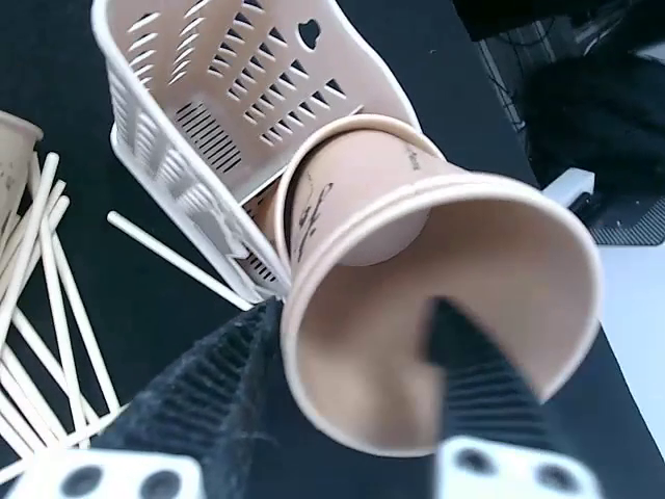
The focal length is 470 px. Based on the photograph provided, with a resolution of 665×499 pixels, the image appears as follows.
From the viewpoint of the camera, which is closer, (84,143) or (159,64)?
(159,64)

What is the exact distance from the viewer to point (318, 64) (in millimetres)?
212

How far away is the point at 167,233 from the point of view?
0.287 metres

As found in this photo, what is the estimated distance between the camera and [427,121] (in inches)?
13.93

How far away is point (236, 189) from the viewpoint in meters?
0.299

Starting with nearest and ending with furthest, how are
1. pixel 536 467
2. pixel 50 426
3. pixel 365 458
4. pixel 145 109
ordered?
pixel 536 467
pixel 145 109
pixel 50 426
pixel 365 458

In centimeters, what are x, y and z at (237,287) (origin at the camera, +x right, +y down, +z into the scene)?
(-5.7, 2.8, 30.1)

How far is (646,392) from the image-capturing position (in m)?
0.720

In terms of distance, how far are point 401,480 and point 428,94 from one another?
29.2 cm

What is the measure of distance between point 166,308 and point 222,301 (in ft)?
0.111

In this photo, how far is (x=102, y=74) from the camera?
27.1 centimetres

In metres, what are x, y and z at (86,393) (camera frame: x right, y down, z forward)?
(-0.137, 0.086, 0.272)

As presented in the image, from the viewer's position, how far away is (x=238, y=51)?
0.789 feet

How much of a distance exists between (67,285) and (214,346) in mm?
197

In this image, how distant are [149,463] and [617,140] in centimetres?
105.1

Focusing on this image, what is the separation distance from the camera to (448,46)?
1.178 ft

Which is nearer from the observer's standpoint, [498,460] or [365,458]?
[498,460]
